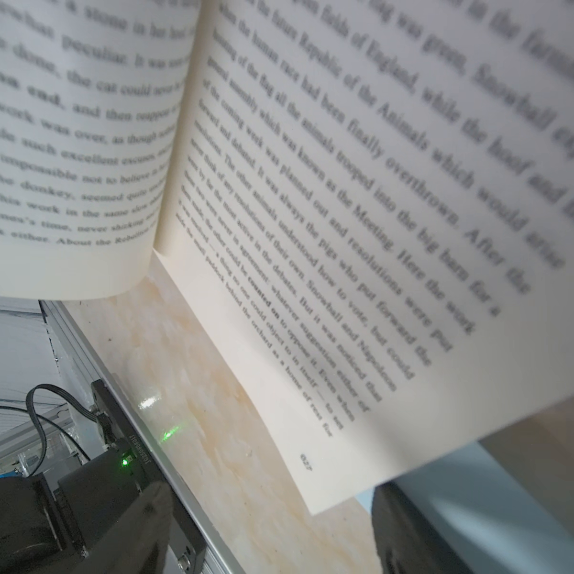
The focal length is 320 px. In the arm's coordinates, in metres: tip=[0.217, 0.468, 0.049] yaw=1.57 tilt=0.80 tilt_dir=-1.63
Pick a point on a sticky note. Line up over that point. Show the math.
Sticky note: pixel (482, 502)
Where the gripper would land: (319, 441)
Gap right in the image ≈ 0.045 m
Gap up in the image ≈ 0.011 m, ignoring height (the point only appears below the landing spot because of the viewpoint)
Image right, in the arm's axes = (cos(yaw), sin(yaw)) = (cos(1.57), sin(1.57)) = (0.001, 1.000)
Image up, in the arm's axes = (-sin(yaw), cos(yaw)) = (-1.000, 0.001)
Move = gap right * image right + gap up * image up = 0.045 * (0.001, 1.000) + 0.011 * (-1.000, 0.001) = (-0.011, 0.045) m
Target = tip + move = (0.217, 0.468) + (-0.011, 0.045) = (0.206, 0.513) m
Length of the move = sqrt((-0.011)^2 + 0.045^2) = 0.046 m
Lined up to begin with (within 0.02 m)? 0.046 >= 0.02, so no
